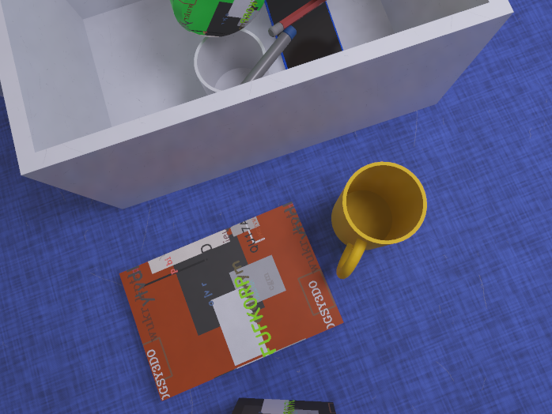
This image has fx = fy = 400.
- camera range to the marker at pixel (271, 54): 14.8 in
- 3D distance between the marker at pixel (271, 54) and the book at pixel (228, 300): 9.7 in
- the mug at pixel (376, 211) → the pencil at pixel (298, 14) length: 8.6 in
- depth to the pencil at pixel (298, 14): 14.9 in
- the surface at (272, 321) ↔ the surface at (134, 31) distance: 15.0 in
